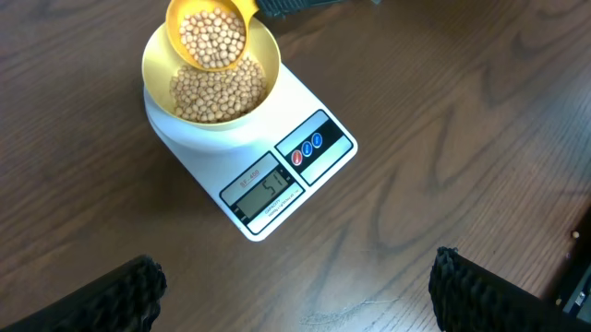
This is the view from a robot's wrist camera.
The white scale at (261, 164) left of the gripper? Yep
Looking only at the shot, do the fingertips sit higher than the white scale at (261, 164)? Nope.
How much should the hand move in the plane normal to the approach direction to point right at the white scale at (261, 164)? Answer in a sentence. The gripper should go 3.6 cm to the left and 5.9 cm down.
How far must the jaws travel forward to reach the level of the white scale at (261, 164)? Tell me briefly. Around 20.2 cm to go.
